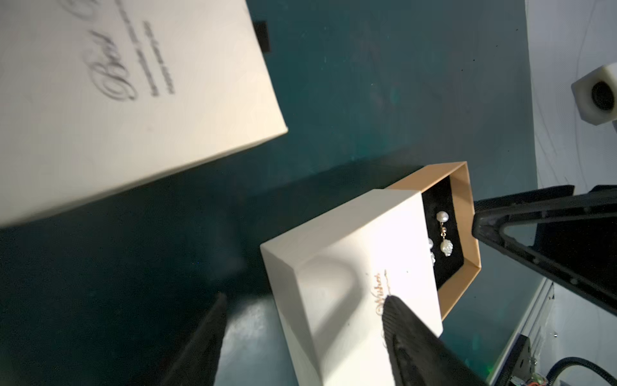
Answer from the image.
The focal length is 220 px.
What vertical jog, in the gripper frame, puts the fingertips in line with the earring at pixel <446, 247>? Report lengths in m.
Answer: down: 0.027 metres
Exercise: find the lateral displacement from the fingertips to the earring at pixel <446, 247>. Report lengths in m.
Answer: right: 0.109 metres
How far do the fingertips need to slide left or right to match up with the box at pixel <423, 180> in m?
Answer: right: 0.083 metres
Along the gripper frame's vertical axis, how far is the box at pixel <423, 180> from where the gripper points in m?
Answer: up: 0.022 metres
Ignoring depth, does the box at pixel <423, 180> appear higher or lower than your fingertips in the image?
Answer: higher
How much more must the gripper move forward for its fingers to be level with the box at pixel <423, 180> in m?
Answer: 0.077 metres
